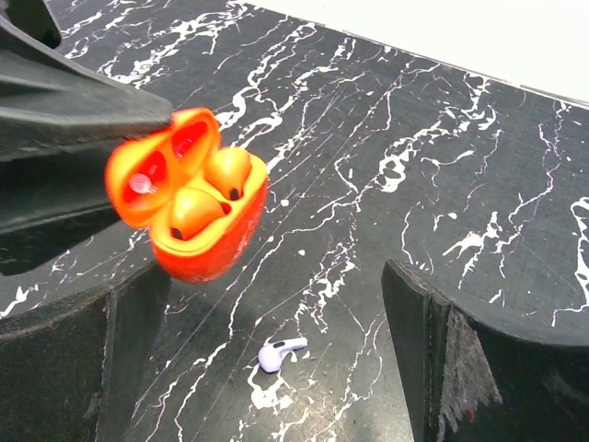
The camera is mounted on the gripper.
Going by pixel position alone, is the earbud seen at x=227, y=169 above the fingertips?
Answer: yes
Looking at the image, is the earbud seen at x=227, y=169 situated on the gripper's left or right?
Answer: left
